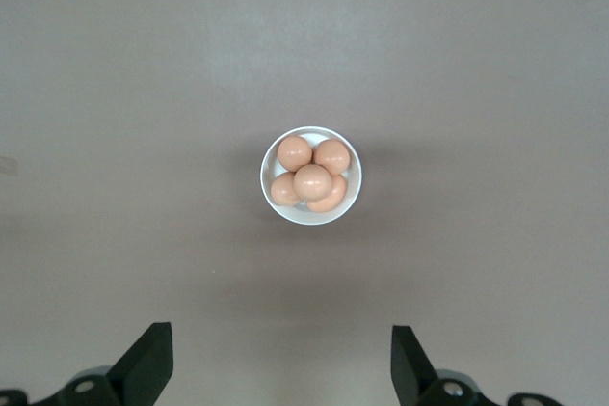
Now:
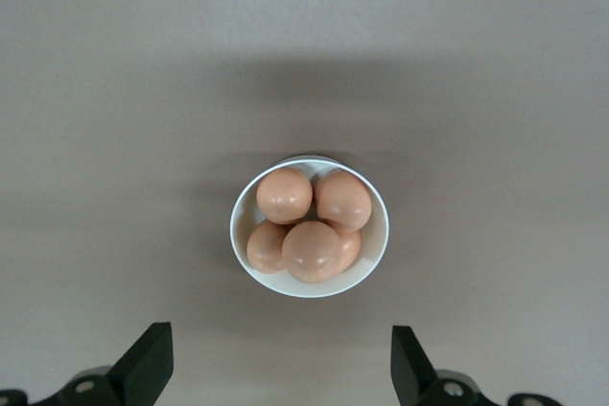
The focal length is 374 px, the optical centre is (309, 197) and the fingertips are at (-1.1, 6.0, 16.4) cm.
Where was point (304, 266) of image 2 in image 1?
[307, 186]
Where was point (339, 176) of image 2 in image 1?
[329, 141]
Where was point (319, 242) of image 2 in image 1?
[316, 172]
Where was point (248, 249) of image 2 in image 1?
[271, 189]
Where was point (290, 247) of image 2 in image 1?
[298, 178]
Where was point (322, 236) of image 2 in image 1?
[318, 170]
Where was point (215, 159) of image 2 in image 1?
[250, 136]
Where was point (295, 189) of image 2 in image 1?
[301, 146]
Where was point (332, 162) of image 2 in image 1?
[324, 131]
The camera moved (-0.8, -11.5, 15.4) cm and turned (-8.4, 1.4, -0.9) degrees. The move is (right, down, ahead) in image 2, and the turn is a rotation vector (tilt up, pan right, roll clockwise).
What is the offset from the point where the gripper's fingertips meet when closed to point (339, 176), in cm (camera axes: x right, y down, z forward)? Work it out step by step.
In image 1: (329, 141)
Lens distortion: small
With the camera's turn undone = (329, 141) rotated by (8.4, -1.4, 0.9) degrees = (322, 84)
Shift in y = 84 - 176 = -92 px
Pixels from centre = 84 - 197 = -113 px
Depth = (focal length * move down - pixels from centre * move ahead) / shift = (374 * (-11.5) - (-113) * 15.4) / (-92) = (-4301 - (-1740.2)) / (-92) = -2560.8 / (-92) = 27.8 cm
Right of the camera = (x - centre x) * depth / focal length = (339 - 309) * 27.8 / 374 = 2.2 cm
Down from the camera = (y - centre y) * depth / focal length = (176 - 197) * 27.8 / 374 = -1.6 cm
From the fingertips = (right, down, depth) - fingertips = (2.2, -1.6, 27.8) - (-1.1, 6.0, 16.4) = (3.3, -7.6, 11.4) cm
Between the fingers? no
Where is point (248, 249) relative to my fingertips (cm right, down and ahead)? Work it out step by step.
In image 1: (271, 189)
Lens distortion: small
With the camera's turn undone = (271, 189) rotated by (8.4, -1.4, 0.9) degrees = (262, 133)
Shift in y = 133 - 249 = -116 px
Pixels from centre = 133 - 197 = -64 px
Depth = (focal length * move down - pixels from centre * move ahead) / shift = (374 * (-11.5) - (-64) * 15.4) / (-116) = (-4301 - (-985.6)) / (-116) = -3315.4 / (-116) = 28.6 cm
Right of the camera = (x - centre x) * depth / focal length = (248 - 309) * 28.6 / 374 = -4.7 cm
Down from the camera = (y - centre y) * depth / focal length = (249 - 197) * 28.6 / 374 = 4.0 cm
From the fingertips = (right, down, depth) - fingertips = (-4.7, 4.0, 28.6) - (-1.1, 6.0, 16.4) = (-3.6, -2.0, 12.2) cm
Between the fingers? no
